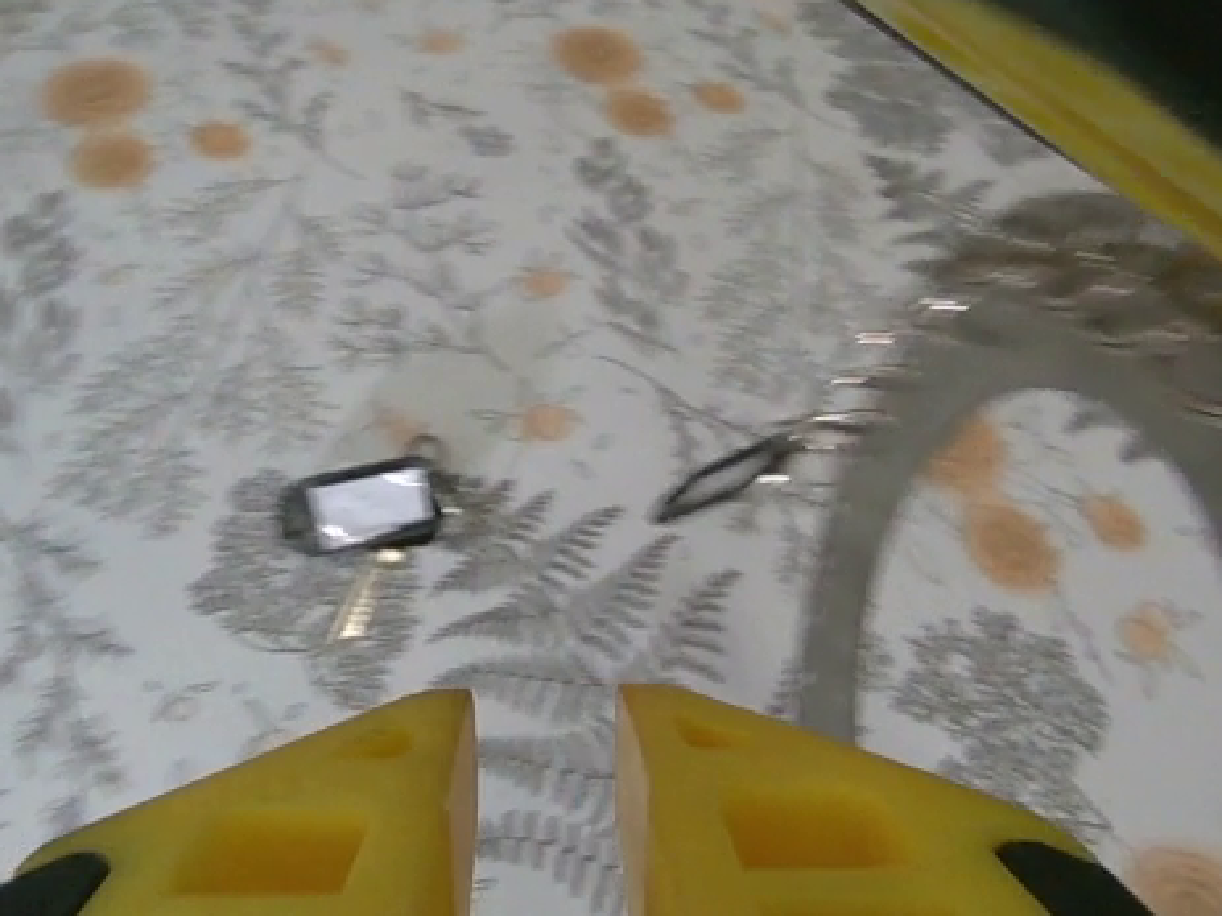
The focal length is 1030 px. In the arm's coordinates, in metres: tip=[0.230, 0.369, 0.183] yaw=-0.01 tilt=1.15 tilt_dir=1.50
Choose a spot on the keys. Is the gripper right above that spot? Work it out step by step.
Keys: pixel (365, 505)
Where the gripper would land: below the picture
Error right in the picture ≈ -0.028 m
Error up in the picture ≈ 0.119 m
Picture right, in the arm's axes = (cos(yaw), sin(yaw)) = (cos(-0.01), sin(-0.01)) = (1.000, -0.010)
Picture up, in the arm's axes = (-sin(yaw), cos(yaw)) = (0.010, 1.000)
Move = error right × picture right + error up × picture up = -0.028 × (1.000, -0.010) + 0.119 × (0.010, 1.000) = (-0.027, 0.119) m
Target = tip + move = (0.230, 0.369) + (-0.027, 0.119) = (0.203, 0.488) m
Length of the move = √((-0.027)² + 0.119²) = 0.122 m
Lined up (within 0.02 m)? 0.122 ≥ 0.02, so no
